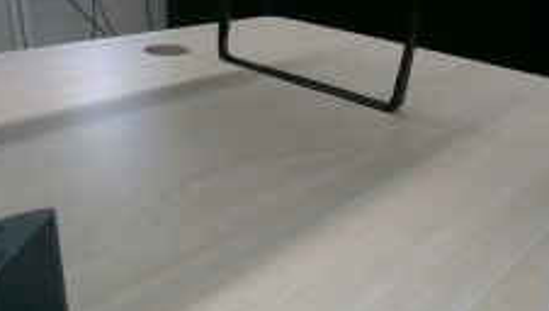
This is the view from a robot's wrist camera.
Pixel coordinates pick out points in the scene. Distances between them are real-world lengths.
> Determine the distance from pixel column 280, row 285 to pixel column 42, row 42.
The segment joining pixel column 280, row 285 and pixel column 42, row 42 has a length of 165.7 cm.
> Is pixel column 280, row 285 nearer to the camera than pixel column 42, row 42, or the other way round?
Measured from the camera, the closer of pixel column 42, row 42 and pixel column 280, row 285 is pixel column 280, row 285.
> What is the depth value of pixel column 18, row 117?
The range from the camera to pixel column 18, row 117 is 36.6 cm.
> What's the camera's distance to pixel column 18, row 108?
Pixel column 18, row 108 sits 38.6 cm from the camera.
